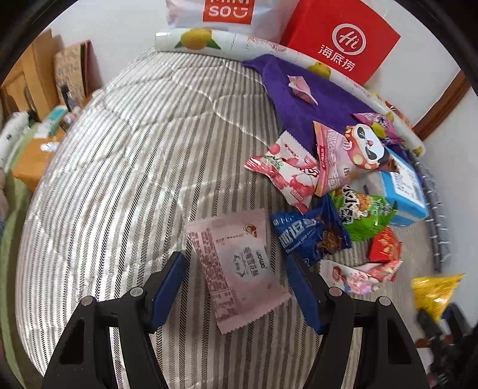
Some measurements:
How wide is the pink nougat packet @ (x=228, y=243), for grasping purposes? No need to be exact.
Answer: To grasp the pink nougat packet @ (x=228, y=243), the gripper must open about 4 cm.
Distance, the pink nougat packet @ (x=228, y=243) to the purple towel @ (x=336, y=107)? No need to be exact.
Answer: distance from the pink nougat packet @ (x=228, y=243) to the purple towel @ (x=336, y=107) is roughly 35 cm
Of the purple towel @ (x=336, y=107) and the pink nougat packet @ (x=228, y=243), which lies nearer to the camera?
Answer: Comparing how far the purple towel @ (x=336, y=107) and the pink nougat packet @ (x=228, y=243) are from the camera, the nearer is the pink nougat packet.
